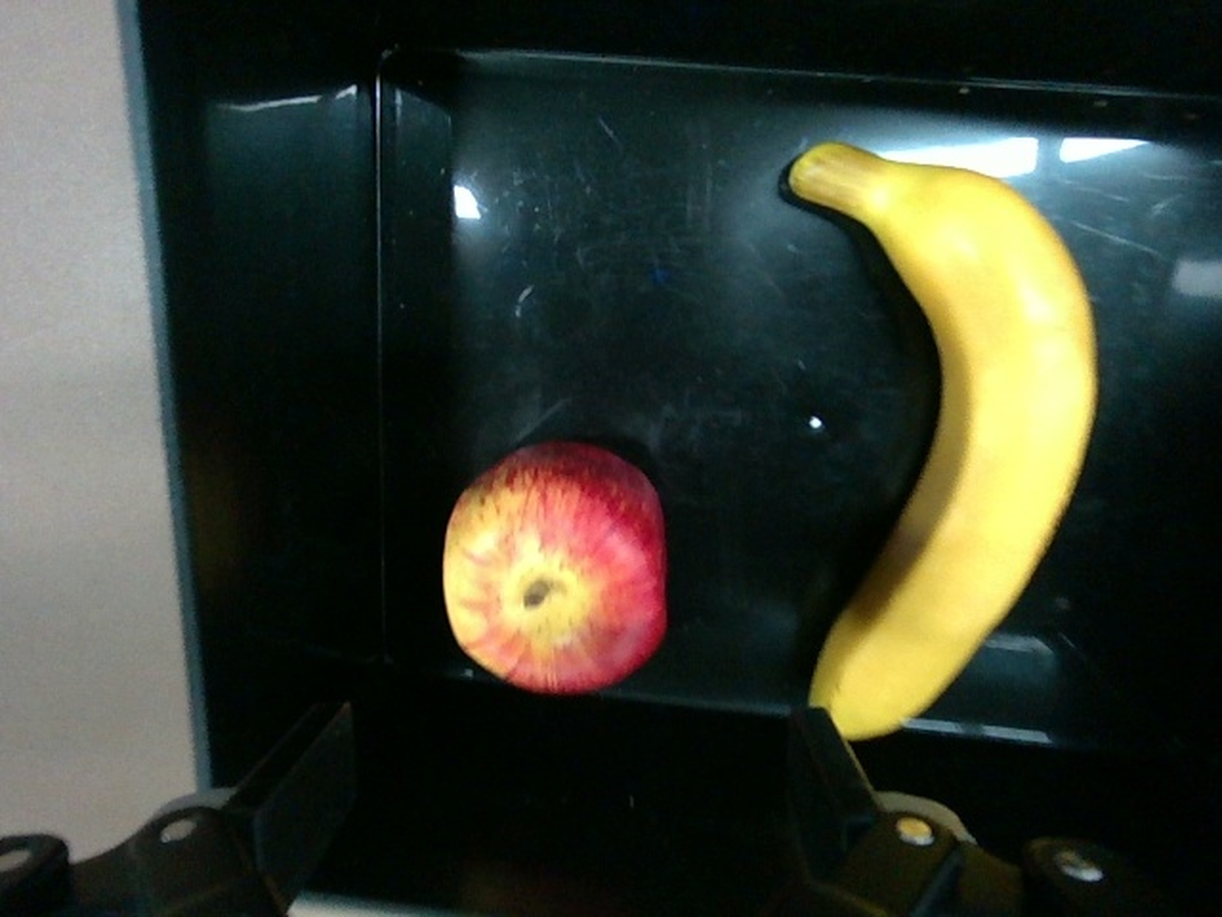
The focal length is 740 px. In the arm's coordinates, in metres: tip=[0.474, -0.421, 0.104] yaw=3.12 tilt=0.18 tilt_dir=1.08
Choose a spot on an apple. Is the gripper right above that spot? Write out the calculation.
Apple: at (554, 568)
Where the gripper would land: (591, 656)
Gap right in the picture ≈ -0.010 m
Gap up in the picture ≈ 0.026 m
Picture right, in the arm's axes = (cos(yaw), sin(yaw)) = (cos(3.12), sin(3.12)) = (-1.000, 0.022)
Picture up, in the arm's axes = (-sin(yaw), cos(yaw)) = (-0.022, -1.000)
Move = gap right × picture right + gap up × picture up = -0.010 × (-1.000, 0.022) + 0.026 × (-0.022, -1.000) = (0.009, -0.026) m
Goal = tip + move = (0.474, -0.421) + (0.009, -0.026) = (0.483, -0.447) m
Distance to move = √(0.009² + (-0.026)²) = 0.028 m
Lined up (within 0.02 m)? 0.028 ≥ 0.02, so no
